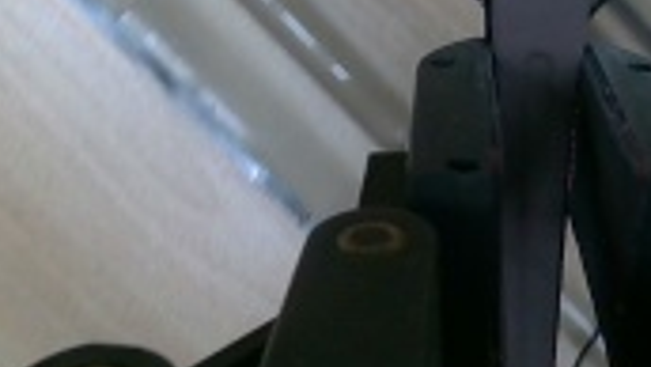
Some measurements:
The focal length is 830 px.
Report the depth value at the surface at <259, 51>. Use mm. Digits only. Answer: 171
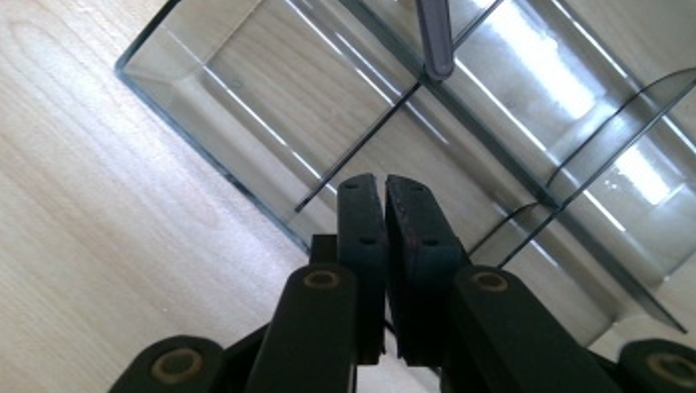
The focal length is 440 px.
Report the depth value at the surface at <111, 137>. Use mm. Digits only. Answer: 162
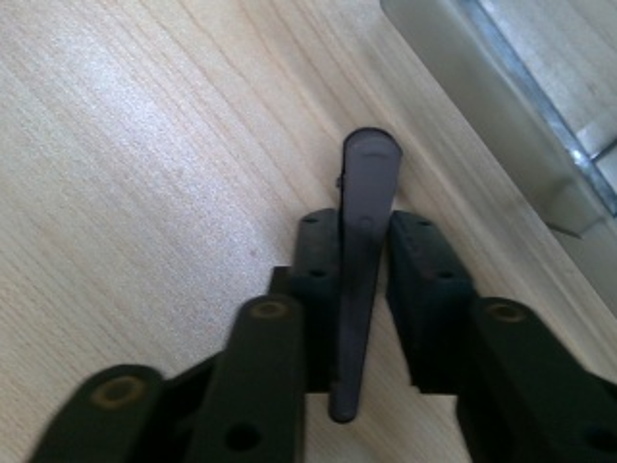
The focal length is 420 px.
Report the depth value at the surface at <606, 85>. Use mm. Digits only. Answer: 97
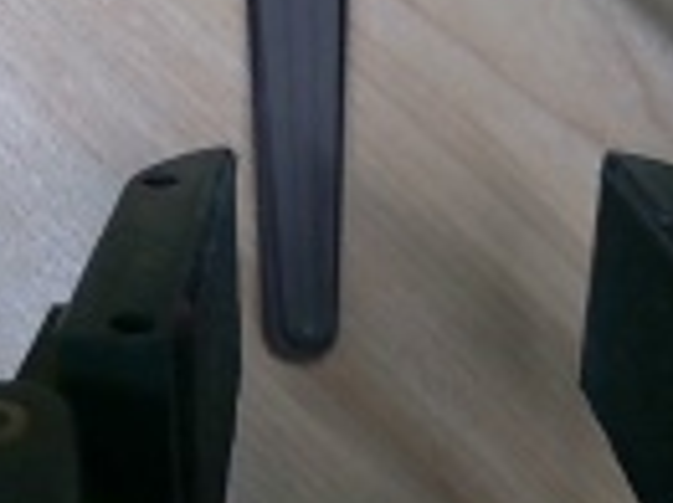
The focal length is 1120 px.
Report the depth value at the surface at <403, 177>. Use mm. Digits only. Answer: 118
